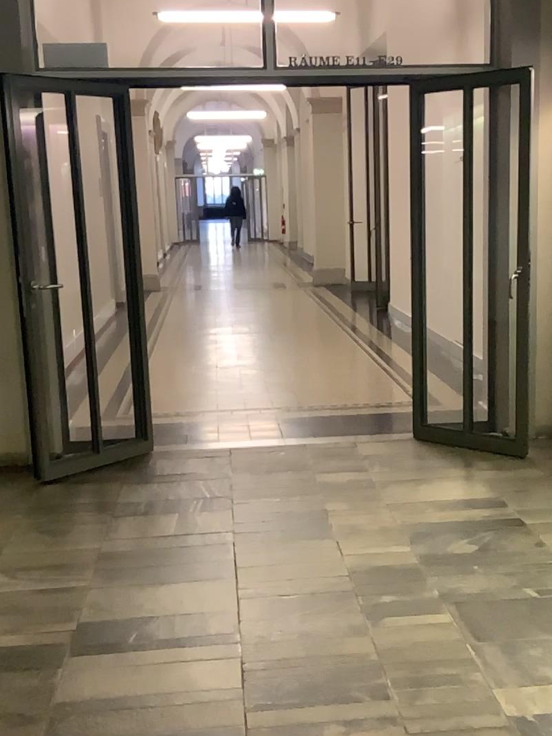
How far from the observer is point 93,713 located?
10.8 ft

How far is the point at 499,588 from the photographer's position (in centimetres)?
415

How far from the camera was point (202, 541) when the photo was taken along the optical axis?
488 centimetres

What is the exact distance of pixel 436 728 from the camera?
122 inches

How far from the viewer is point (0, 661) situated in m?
3.70

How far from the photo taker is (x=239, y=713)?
325cm
